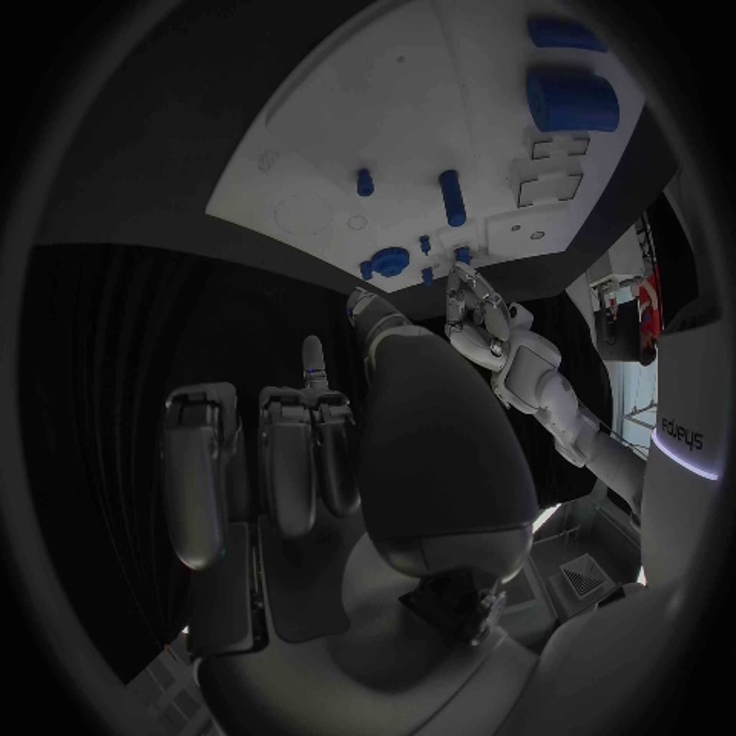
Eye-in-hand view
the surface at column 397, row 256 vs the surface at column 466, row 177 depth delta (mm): 146
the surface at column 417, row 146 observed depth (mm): 113
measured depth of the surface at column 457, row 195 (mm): 133
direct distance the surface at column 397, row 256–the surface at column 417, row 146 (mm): 170
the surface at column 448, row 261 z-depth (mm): 328
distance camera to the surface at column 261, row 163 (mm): 120
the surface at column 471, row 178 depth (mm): 137
